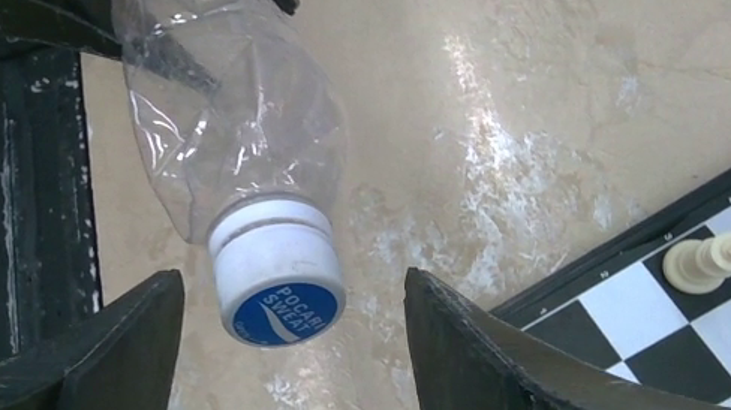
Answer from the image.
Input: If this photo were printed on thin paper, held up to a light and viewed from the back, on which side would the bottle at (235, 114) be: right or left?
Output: right
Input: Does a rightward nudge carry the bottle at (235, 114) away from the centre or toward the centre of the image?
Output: toward the centre
